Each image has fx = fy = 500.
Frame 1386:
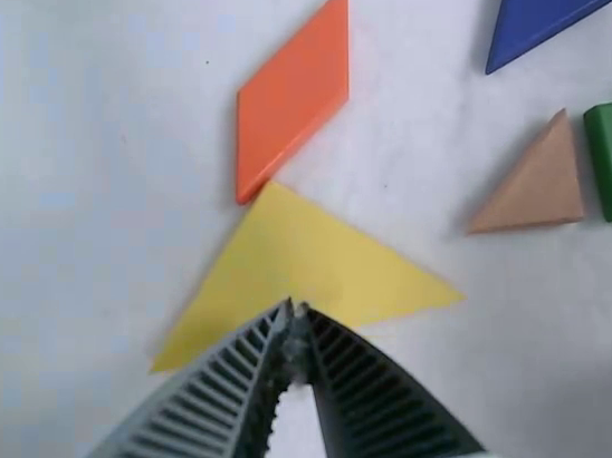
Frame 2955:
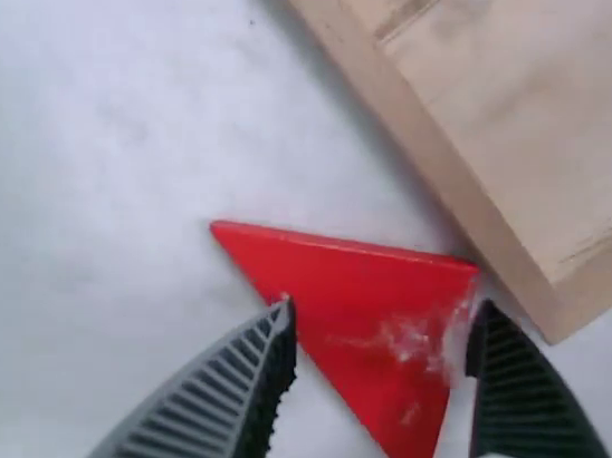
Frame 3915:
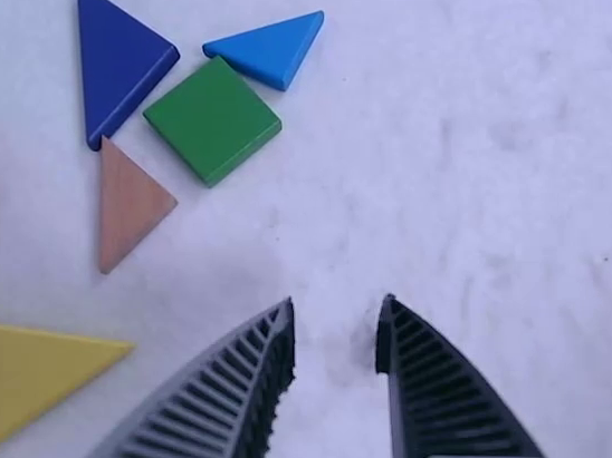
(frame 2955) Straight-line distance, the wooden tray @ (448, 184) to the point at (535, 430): 6.9cm.
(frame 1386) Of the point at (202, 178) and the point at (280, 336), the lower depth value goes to the point at (280, 336).
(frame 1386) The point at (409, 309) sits 14.2cm from the camera.
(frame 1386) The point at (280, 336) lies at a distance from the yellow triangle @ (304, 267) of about 3.3cm.
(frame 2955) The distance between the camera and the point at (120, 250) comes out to 14.6cm.
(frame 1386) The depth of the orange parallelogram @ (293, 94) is 15.1cm.
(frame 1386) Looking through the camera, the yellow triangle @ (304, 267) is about 14.6cm away.
